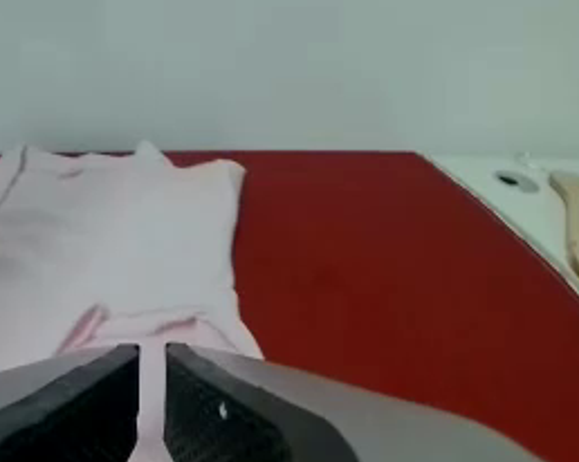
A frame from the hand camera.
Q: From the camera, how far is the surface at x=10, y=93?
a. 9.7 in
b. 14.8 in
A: b. 14.8 in
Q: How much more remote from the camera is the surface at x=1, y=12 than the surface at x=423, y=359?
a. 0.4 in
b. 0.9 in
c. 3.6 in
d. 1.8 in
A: c. 3.6 in
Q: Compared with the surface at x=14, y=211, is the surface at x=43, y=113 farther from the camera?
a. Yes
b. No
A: a. Yes
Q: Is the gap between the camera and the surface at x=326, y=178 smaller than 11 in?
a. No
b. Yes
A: a. No
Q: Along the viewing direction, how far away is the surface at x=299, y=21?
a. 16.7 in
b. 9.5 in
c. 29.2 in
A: a. 16.7 in
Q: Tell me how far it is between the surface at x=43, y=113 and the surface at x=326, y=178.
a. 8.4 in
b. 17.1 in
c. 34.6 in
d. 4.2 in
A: b. 17.1 in
